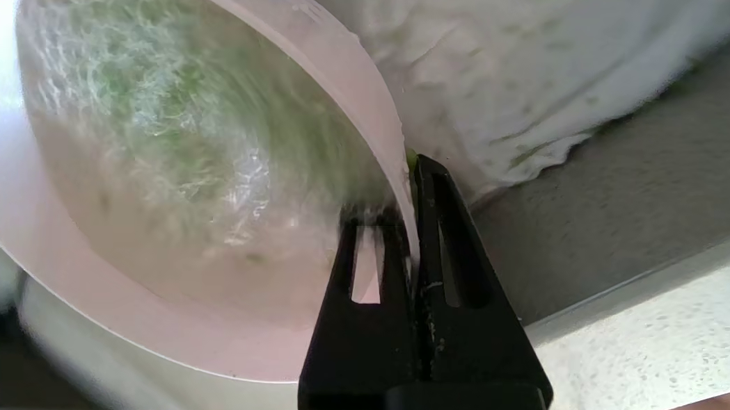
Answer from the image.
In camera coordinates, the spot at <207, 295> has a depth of 6.1 inches.
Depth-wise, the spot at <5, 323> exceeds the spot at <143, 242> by 11.6 inches.
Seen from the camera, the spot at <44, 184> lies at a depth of 5.1 inches.
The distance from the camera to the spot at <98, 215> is 5.6 inches.
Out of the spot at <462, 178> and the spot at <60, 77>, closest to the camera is the spot at <60, 77>.
